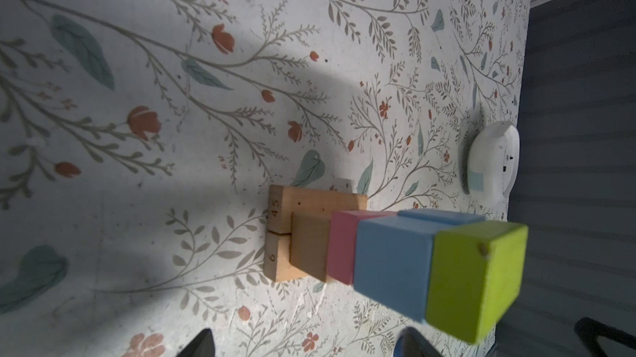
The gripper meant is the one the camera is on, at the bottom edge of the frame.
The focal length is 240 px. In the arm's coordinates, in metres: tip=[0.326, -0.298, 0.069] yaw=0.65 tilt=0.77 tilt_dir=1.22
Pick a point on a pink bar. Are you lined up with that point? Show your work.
Pink bar: pixel (346, 220)
Where the gripper would land, going straight down: (244, 295)
Error right in the image ≈ 0.022 m
Error up in the image ≈ 0.045 m
Image right, in the arm's axes = (cos(yaw), sin(yaw)) = (cos(0.65), sin(0.65)) = (0.796, 0.605)
Image up, in the arm's axes = (-sin(yaw), cos(yaw)) = (-0.605, 0.796)
Move = error right · image right + error up · image up = 0.022 · (0.796, 0.605) + 0.045 · (-0.605, 0.796) = (-0.010, 0.049) m
Target = tip + move = (0.326, -0.298) + (-0.010, 0.049) = (0.316, -0.249) m
Distance to move = √((-0.010)² + 0.049²) = 0.050 m
Lined up (within 0.02 m)? 0.050 ≥ 0.02, so no
